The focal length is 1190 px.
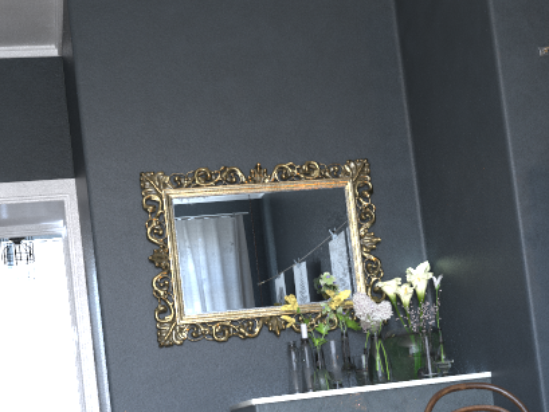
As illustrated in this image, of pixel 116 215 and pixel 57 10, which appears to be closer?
pixel 116 215

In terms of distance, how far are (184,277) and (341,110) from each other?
1.08 metres

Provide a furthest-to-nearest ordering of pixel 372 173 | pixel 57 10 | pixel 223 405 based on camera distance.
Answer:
pixel 57 10 → pixel 372 173 → pixel 223 405

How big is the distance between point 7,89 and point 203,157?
5.12 feet

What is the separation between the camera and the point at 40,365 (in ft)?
34.8

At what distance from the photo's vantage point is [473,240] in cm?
490

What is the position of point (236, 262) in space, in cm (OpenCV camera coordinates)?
(-17, 25, 530)

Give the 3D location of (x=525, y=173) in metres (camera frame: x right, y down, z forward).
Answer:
(0.95, -0.12, 4.47)

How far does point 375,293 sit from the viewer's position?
17.8 ft

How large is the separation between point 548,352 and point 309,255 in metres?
1.38

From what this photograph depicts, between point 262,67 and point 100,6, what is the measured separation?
758 mm

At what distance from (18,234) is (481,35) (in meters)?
3.56

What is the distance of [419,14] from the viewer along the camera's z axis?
212 inches

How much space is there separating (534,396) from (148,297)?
177cm

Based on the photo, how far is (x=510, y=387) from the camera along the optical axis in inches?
181

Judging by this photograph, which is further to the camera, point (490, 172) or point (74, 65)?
point (74, 65)

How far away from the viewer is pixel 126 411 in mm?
5105

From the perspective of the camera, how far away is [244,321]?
208 inches

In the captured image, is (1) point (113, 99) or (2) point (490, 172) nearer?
(2) point (490, 172)

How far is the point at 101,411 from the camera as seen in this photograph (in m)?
5.96

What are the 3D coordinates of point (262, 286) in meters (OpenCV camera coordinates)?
(-0.05, 0.36, 5.30)

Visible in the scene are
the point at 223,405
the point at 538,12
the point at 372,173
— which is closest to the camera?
the point at 538,12

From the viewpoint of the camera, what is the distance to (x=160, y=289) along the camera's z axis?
5206mm
